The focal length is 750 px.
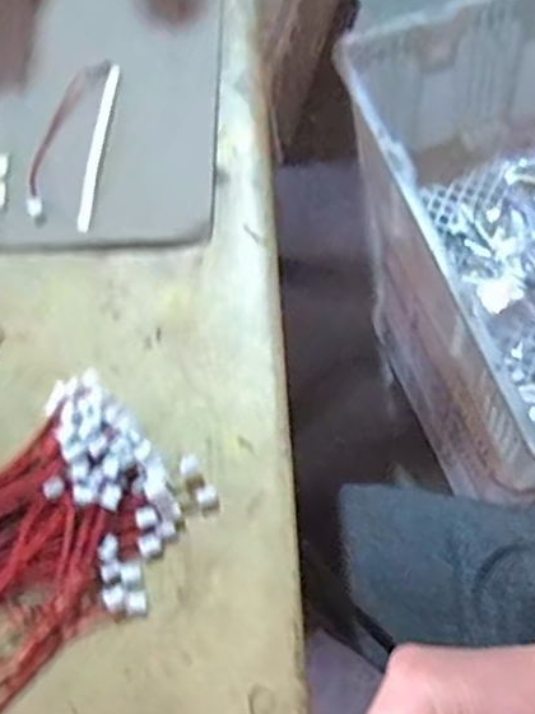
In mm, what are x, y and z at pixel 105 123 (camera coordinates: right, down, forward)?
(-83, -121, 432)

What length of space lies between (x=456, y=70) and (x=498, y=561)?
57.6 cm

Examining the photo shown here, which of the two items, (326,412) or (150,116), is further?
(326,412)

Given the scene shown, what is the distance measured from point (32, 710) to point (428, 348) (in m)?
0.696

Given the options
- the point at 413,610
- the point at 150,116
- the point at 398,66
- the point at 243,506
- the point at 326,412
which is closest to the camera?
the point at 243,506

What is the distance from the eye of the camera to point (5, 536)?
0.333 m

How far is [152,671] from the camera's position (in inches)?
12.32

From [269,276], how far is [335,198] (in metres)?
0.966

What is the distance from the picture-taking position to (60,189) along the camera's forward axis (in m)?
0.417

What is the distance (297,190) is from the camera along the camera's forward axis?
1333mm

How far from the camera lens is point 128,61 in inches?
17.63

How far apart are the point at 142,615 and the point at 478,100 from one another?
29.66 inches

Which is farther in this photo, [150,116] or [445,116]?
[445,116]

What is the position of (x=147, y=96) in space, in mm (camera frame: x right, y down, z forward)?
(-62, -138, 438)

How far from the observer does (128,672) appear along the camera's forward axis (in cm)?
31.4

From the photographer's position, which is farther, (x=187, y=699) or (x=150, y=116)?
(x=150, y=116)

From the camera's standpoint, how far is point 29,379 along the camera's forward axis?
0.377m

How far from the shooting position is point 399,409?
3.671ft

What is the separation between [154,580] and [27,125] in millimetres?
255

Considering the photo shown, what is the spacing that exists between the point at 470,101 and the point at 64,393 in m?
0.692

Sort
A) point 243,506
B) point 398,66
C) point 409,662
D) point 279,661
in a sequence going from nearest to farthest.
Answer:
point 409,662 → point 279,661 → point 243,506 → point 398,66

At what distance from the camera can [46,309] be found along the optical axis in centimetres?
39.4

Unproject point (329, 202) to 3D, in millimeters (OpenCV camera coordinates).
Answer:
(110, -258, 1319)
